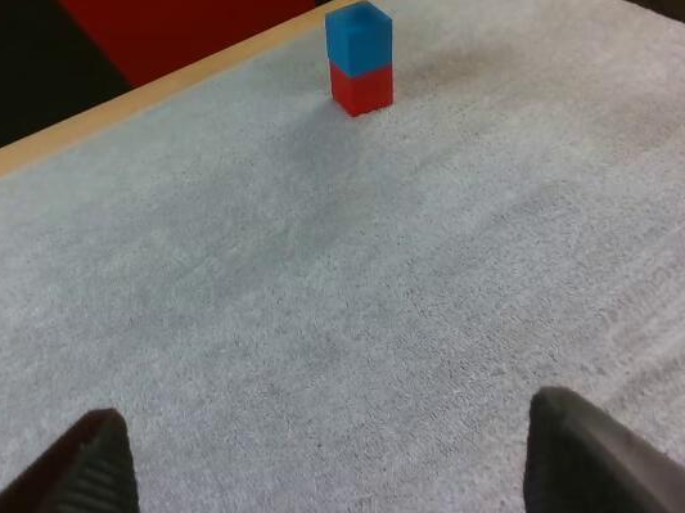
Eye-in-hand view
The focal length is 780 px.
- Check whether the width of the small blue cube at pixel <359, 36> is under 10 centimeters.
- yes
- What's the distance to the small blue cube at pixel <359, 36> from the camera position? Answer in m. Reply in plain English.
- Measured from the camera, the small blue cube at pixel <359, 36> is 0.585 meters away.
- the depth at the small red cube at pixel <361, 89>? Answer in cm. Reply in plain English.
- The estimated depth of the small red cube at pixel <361, 89> from the camera is 61.5 centimeters.
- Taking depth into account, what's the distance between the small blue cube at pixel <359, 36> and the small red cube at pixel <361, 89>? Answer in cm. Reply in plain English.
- Between the small blue cube at pixel <359, 36> and the small red cube at pixel <361, 89>, the distance is 4.6 centimeters.
